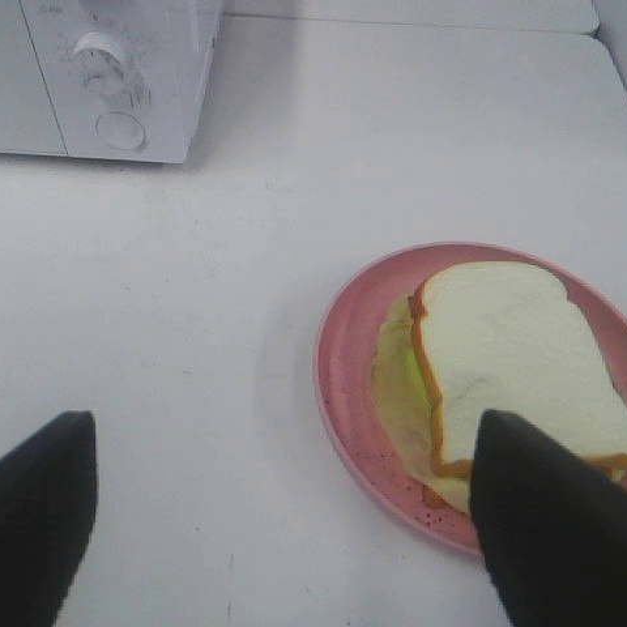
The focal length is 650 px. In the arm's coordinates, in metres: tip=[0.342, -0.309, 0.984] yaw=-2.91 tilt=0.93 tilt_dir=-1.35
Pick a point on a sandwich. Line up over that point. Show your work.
Sandwich: at (510, 367)
Spot straight below the gripper: (266, 621)
Error right in the picture ≈ 0.136 m
Error up in the picture ≈ 0.123 m
Picture right, in the arm's axes = (cos(yaw), sin(yaw)) = (cos(-2.91), sin(-2.91)) = (-0.973, -0.230)
Picture up, in the arm's axes = (-sin(yaw), cos(yaw)) = (0.230, -0.973)
Move = error right × picture right + error up × picture up = 0.136 × (-0.973, -0.230) + 0.123 × (0.230, -0.973) = (-0.104, -0.151) m
Goal = tip + move = (0.342, -0.309) + (-0.104, -0.151) = (0.238, -0.460) m
Distance to move = √((-0.104)² + (-0.151)²) = 0.183 m
Already lined up (within 0.02 m)? 0.183 ≥ 0.02, so no
